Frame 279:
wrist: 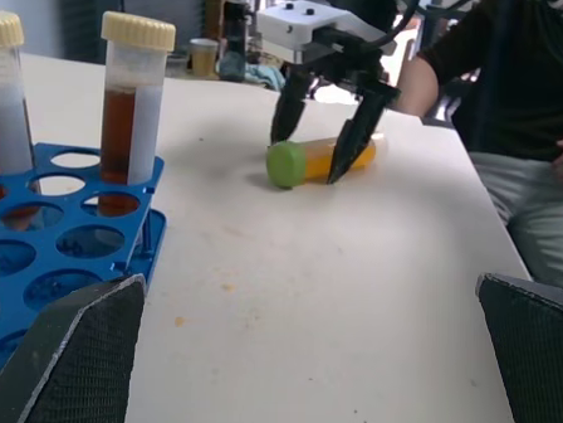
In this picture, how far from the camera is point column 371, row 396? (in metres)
The range from the camera to point column 371, row 396 is 0.209m.
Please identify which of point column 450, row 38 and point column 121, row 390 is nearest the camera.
Depth-wise, of point column 450, row 38 and point column 121, row 390, the nearer is point column 121, row 390.
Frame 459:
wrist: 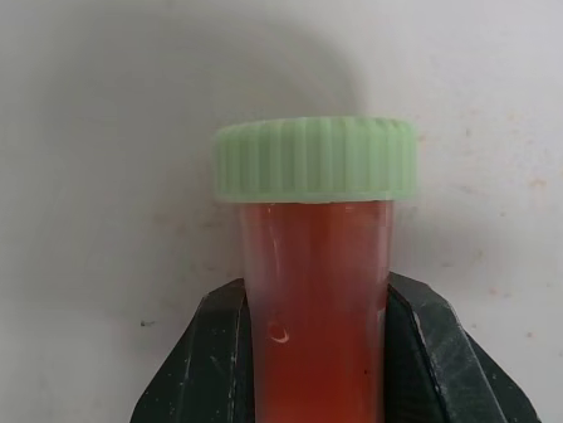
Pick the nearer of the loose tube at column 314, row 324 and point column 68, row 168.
Of the loose tube at column 314, row 324 and point column 68, row 168, the camera is closer to the loose tube at column 314, row 324.
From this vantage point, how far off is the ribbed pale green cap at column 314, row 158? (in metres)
Looking through the camera, the ribbed pale green cap at column 314, row 158 is about 0.073m away.
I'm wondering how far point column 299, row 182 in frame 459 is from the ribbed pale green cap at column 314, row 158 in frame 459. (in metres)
Point column 299, row 182 in frame 459 lies at a distance from the ribbed pale green cap at column 314, row 158 in frame 459 of about 0.004m.
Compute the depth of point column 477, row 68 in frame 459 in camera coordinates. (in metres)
The camera is separated from point column 477, row 68 in frame 459 by 0.101m.
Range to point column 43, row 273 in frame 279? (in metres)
From the lens, point column 43, row 273 in frame 279 is about 0.183m away.
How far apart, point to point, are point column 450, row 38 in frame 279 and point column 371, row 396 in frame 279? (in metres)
From point column 450, row 38 in frame 279 to point column 371, row 396 in frame 279 it is 1.008m.
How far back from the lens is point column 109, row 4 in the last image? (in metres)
Point column 109, row 4 in the last image is at a depth of 0.095m.
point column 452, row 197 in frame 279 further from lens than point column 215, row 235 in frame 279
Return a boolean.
True
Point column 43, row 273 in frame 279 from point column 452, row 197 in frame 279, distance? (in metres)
From point column 43, row 273 in frame 279 to point column 452, row 197 in frame 279 it is 0.328m.
